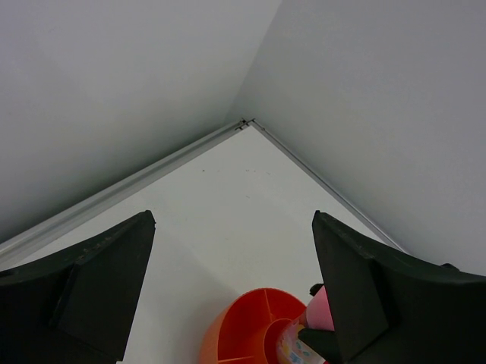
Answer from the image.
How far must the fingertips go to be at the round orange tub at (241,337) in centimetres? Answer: Distance is 27.7 cm.
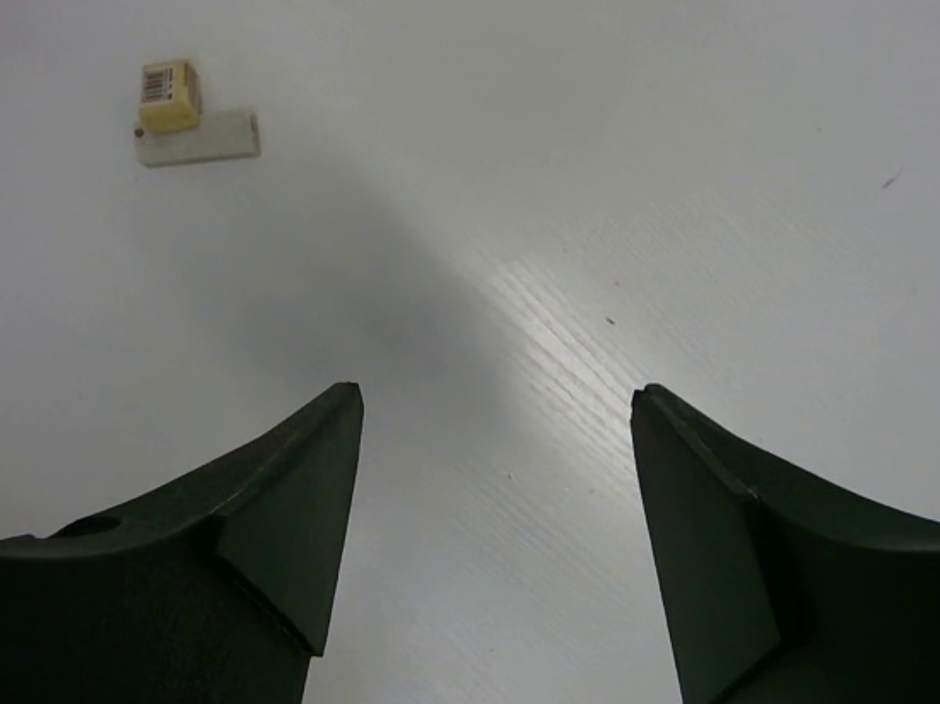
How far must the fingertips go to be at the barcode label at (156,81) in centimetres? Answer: Distance is 25.2 cm.
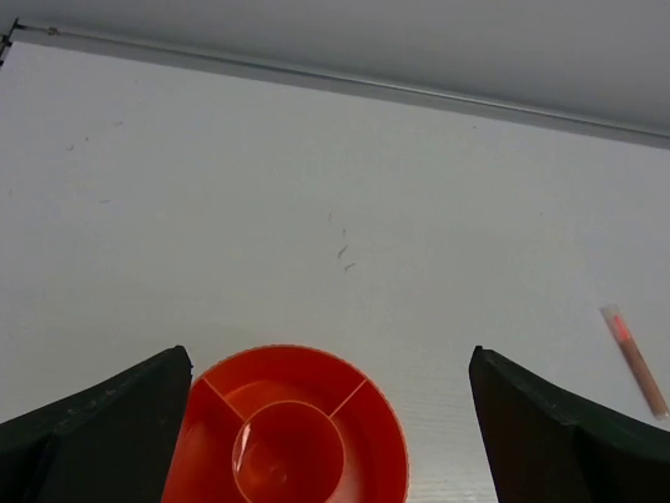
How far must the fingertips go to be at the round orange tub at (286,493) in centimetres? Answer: Distance is 21.8 cm.
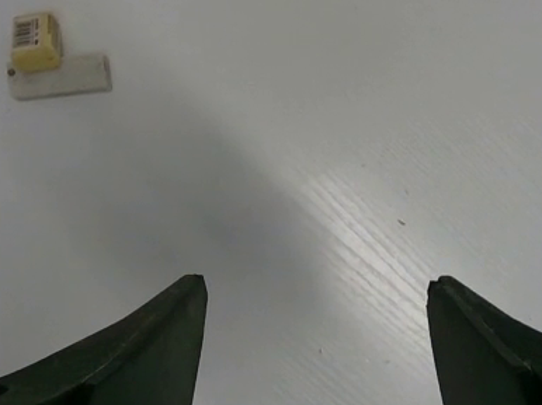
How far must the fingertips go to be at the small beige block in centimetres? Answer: Distance is 23.4 cm.
